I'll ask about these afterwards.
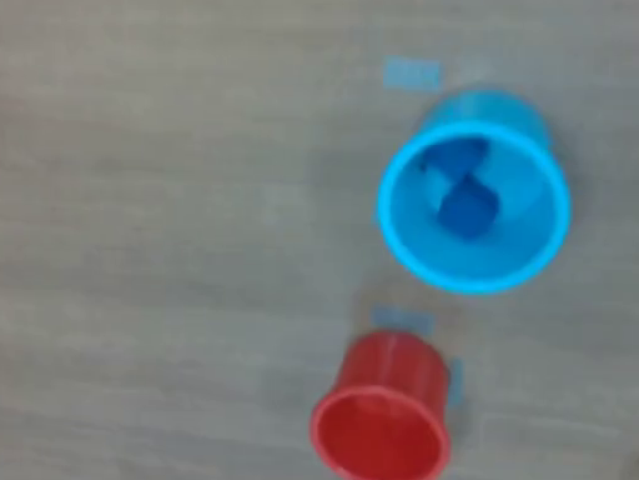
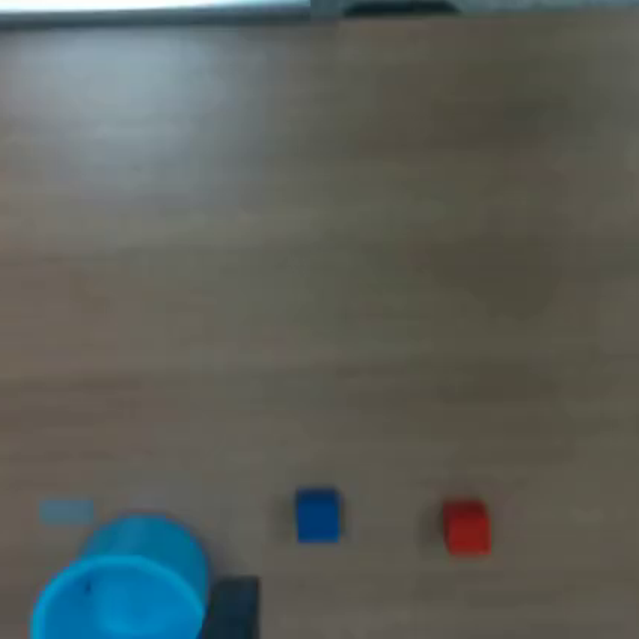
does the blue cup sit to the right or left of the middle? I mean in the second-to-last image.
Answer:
right
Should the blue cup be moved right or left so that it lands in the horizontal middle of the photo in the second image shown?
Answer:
right
